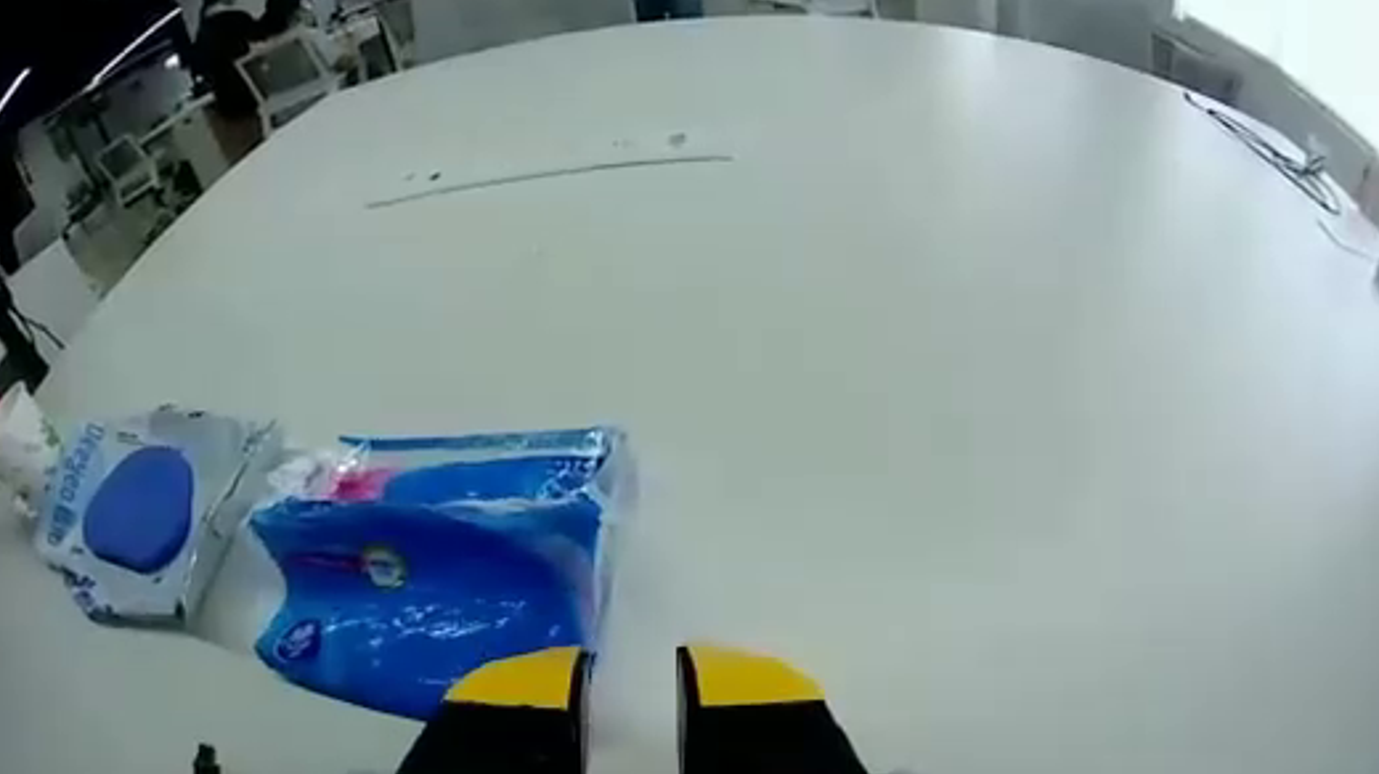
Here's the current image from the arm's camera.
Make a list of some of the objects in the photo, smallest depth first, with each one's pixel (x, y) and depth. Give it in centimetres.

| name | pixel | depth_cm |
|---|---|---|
| blue plastic package | [409, 568] | 17.3 |
| white office chair | [290, 72] | 207.1 |
| white office chair | [367, 38] | 262.8 |

